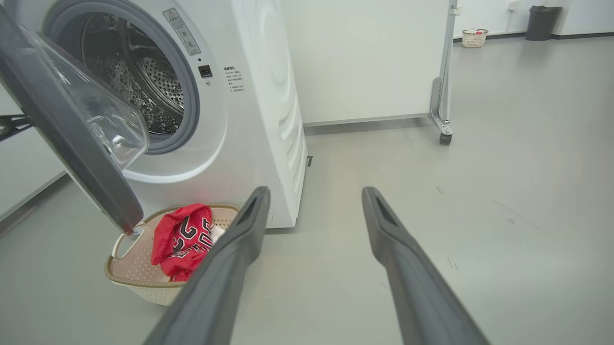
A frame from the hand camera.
Determine the distance from the surface at <326, 36> to the surface at <315, 326>. (Unit: cm) About 94.3 cm, straight-line.
Can you tell how far the surface at <523, 190> is from the camera, in cm? Estimated at 67.2 cm.
which is nearer, the surface at <326, 36> or the surface at <309, 245> Should be the surface at <309, 245>.
Given the surface at <82, 205> and the surface at <476, 253>, return the one closer to the camera. It's the surface at <476, 253>.
distance from camera to the surface at <315, 326>, in cm? Somewhere near 48.5 cm.
From where this photo was taken, how far away is the surface at <236, 126>, in cm? About 49.4 cm.
